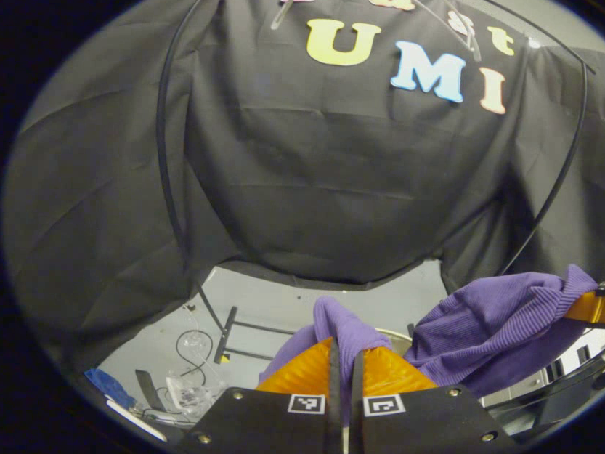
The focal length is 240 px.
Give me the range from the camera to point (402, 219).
106.7 cm

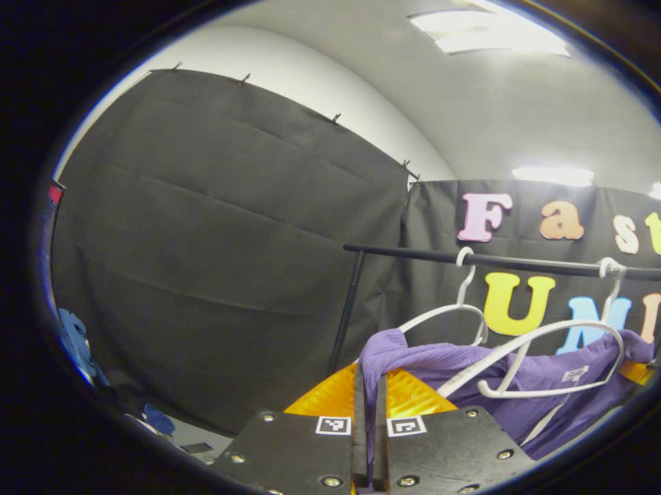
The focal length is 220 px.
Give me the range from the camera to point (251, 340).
80.6 cm

